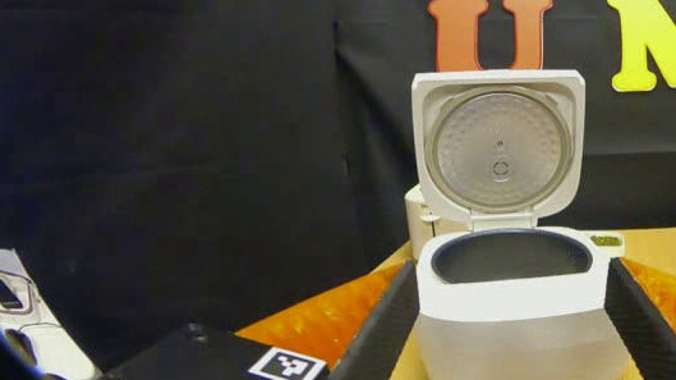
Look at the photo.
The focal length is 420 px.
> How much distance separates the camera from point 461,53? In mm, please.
Approx. 925 millimetres.
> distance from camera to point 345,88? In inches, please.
Approx. 42.5 inches.
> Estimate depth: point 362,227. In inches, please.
Approx. 47.1 inches.
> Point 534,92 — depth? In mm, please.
Approx. 453 millimetres.
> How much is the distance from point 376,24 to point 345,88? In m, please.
Approx. 0.210 metres.
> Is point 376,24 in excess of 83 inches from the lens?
No.
